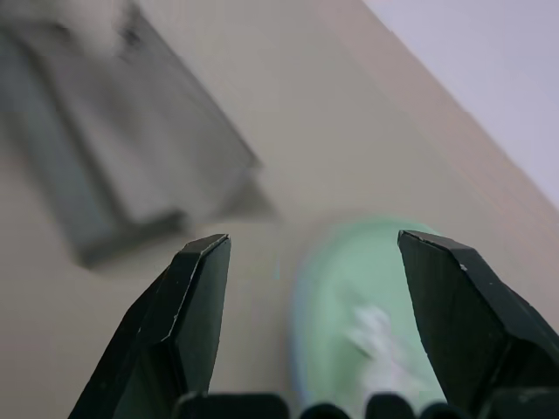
Estimate depth: the surface at (x=382, y=226). Answer in cm. Leave out the unit. 27.9
Estimate depth: the surface at (x=433, y=299). Answer in cm. Leave out the unit. 8.2
Give the depth of the surface at (x=343, y=283) relative to the camera. Answer in cm. Leave out the unit. 22.6
Checking: how far is the surface at (x=464, y=266) from my camera right now? Answer in cm. Leave out the unit. 7.1
For this image, determine the depth of the surface at (x=549, y=191). Answer in cm. Leave out the unit. 47.7
Tell me if the surface at (x=475, y=256) is nearer to the camera than 20 centimetres. Yes or no? Yes.
